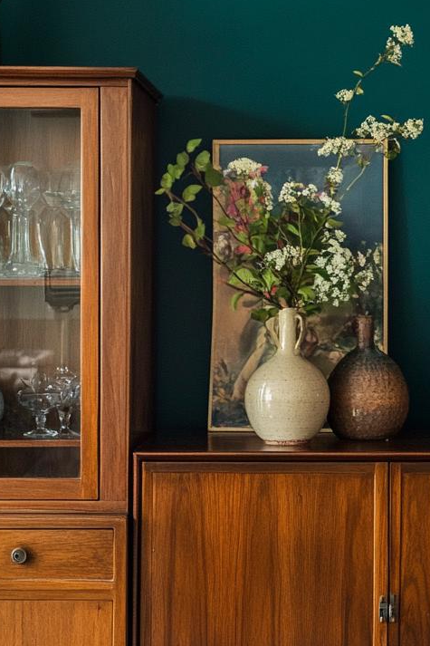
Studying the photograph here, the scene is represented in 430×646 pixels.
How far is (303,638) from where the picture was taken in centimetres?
235

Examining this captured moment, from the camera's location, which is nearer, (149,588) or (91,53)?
(149,588)

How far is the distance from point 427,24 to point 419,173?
14.6 inches

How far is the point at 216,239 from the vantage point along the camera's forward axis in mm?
2751

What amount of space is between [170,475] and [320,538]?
0.34 m

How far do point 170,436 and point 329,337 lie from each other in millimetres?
460

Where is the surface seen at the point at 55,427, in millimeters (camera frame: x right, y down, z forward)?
(-340, 222, 2417)

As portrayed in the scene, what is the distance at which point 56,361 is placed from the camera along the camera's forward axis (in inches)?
95.2

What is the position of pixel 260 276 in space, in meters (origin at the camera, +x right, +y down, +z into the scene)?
(0.10, -0.11, 2.58)

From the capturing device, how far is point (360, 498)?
2340 mm

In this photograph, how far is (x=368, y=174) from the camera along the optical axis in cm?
276

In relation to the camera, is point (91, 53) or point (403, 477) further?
point (91, 53)

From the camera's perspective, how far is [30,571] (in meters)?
2.37

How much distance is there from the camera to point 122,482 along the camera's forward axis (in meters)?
2.37

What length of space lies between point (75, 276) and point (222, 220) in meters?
0.46

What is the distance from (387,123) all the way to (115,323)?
0.88 meters

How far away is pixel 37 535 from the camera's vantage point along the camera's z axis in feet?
7.77

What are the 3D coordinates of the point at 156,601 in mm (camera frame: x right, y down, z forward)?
(-122, 580, 2366)

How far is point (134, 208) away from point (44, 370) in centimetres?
40

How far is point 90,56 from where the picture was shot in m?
2.81
